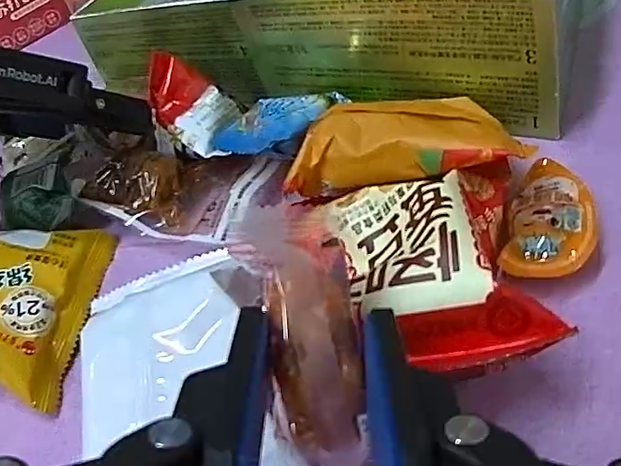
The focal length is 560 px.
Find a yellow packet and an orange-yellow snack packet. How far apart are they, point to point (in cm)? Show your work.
Yellow packet: pixel (8, 300), depth ≈ 19.9 cm
Orange-yellow snack packet: pixel (360, 144), depth ≈ 18.2 cm
Gap across the image ≈ 15.2 cm
Depth gap = 19.9 - 18.2 = 1.7 cm
Straight-line distance = sqrt(gap across the image^2 + depth gap^2) = sqrt(15.2^2 + 1.7^2) = 15.3 cm
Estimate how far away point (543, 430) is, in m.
0.14
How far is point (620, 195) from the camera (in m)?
0.19
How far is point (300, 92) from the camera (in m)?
0.27
